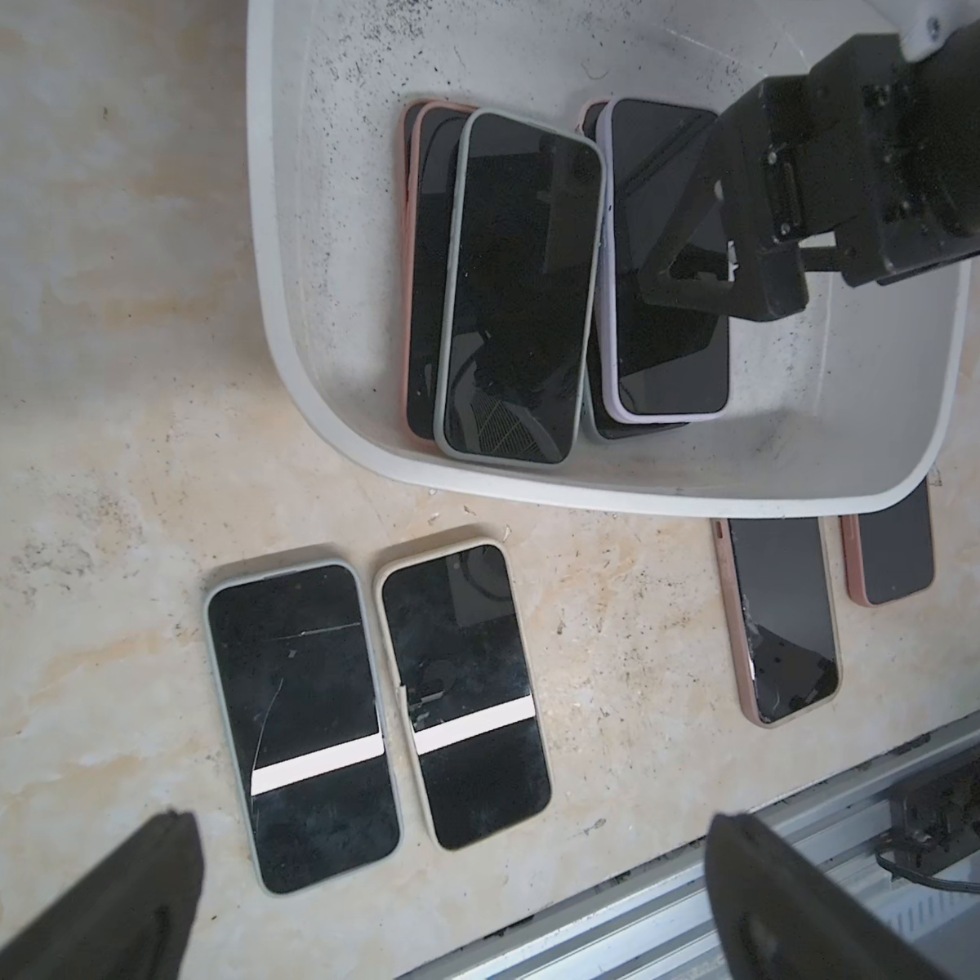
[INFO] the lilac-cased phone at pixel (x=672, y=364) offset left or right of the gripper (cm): 12 right
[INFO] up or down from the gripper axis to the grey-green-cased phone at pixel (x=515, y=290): up
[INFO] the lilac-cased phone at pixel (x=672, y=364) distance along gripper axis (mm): 219
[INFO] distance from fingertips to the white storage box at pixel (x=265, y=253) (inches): 7
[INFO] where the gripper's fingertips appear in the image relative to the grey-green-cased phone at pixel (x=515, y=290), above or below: below
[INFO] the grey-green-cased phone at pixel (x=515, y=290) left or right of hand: right
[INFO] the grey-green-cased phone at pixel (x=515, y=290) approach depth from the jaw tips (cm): 20
